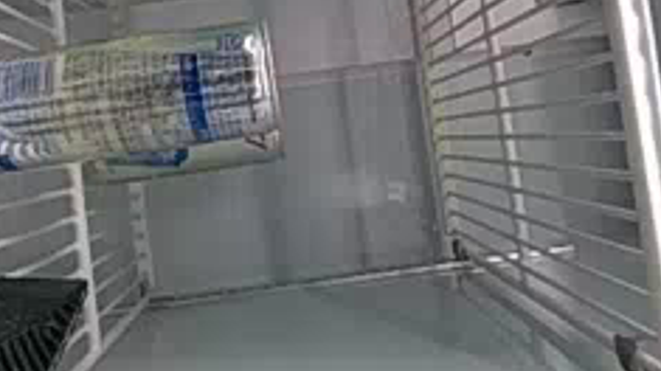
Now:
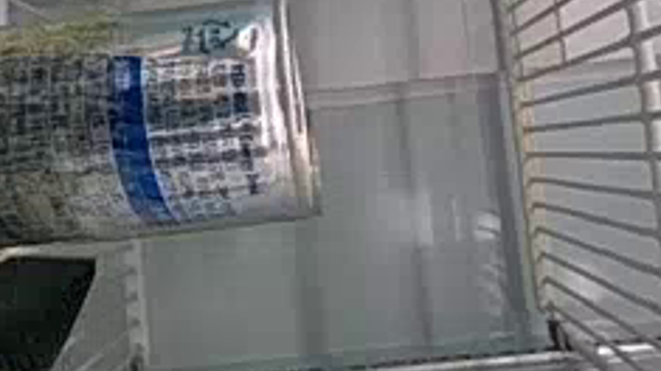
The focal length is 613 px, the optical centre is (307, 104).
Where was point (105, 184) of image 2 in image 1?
[180, 117]
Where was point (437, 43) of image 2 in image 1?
[368, 37]
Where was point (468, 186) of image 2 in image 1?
[394, 145]
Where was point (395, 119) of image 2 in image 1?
[339, 95]
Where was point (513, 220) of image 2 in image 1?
[427, 168]
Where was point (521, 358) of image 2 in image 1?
[432, 267]
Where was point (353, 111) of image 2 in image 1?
[305, 89]
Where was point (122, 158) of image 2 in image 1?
[189, 104]
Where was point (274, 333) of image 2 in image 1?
[249, 261]
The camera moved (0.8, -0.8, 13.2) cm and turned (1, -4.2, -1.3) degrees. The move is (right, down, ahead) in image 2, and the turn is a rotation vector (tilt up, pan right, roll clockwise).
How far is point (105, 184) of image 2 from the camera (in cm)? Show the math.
In image 1: (180, 117)
Lens distortion: small
With the camera's turn undone = (180, 117) rotated by (-1, 4.2, 1.3) degrees = (226, 125)
Parallax in x = 226 - 105 = 121 px
Pixels from centre = 226 - 307 = -81 px
Depth = (focal length * move right - pixels from centre * move ahead) / parallax = (613 * 0.8 - (-81) * 13.2) / 121 = (490.4 - (-1069.2)) / 121 = 1559.6 / 121 = 12.9 cm
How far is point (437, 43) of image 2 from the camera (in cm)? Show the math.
In image 1: (368, 37)
Lens distortion: small
With the camera's turn undone = (368, 37) rotated by (-1, 4.2, 1.3) degrees = (415, 49)
Parallax in x = 415 - 437 = -22 px
Pixels from centre = 415 - 307 = 108 px
Depth = (focal length * move right - pixels from centre * move ahead) / parallax = (613 * 0.8 - 108 * 13.2) / (-22) = (490.4 - 1425.6) / (-22) = -935.2 / (-22) = 42.5 cm
